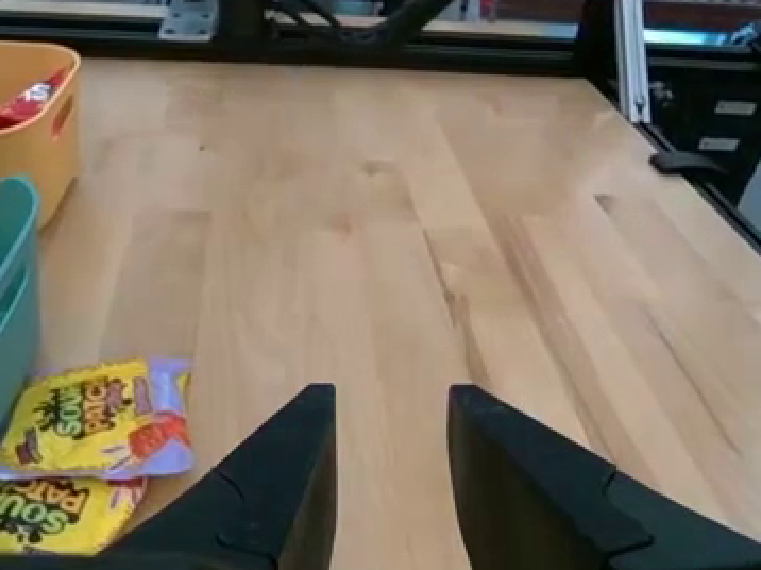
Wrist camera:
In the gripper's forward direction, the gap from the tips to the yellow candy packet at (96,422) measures 16cm.
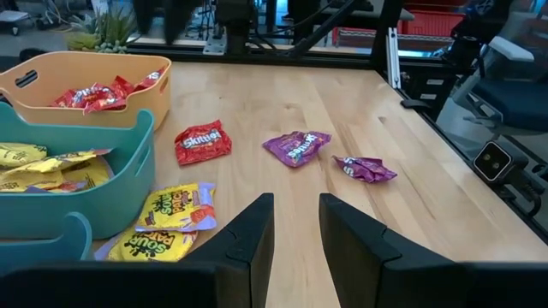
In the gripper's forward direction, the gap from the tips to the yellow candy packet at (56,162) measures 16cm.
